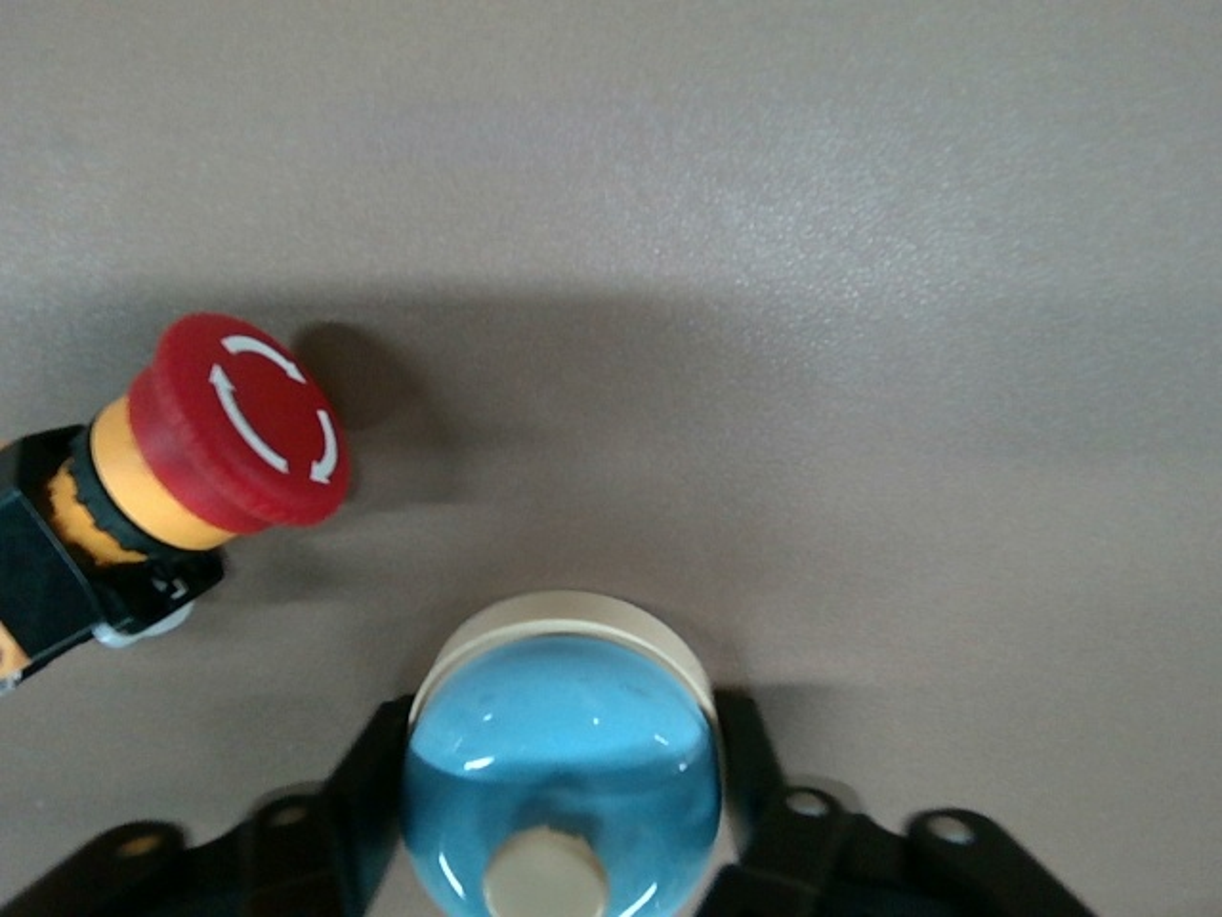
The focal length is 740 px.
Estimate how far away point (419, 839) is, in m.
0.126
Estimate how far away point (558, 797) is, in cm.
11.9
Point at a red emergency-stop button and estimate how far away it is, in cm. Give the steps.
Location: (239, 434)
Opposite edges: (162, 339), (311, 523)
Size in pixels = sqrt((311 - 162)**2 + (523 - 339)**2) = 237 px
Physical size ~ 3.5 cm
Distance = focal length * physical size / size in pixels = 740 * 3.5 / 237 = 10.9 cm
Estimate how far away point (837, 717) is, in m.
0.152
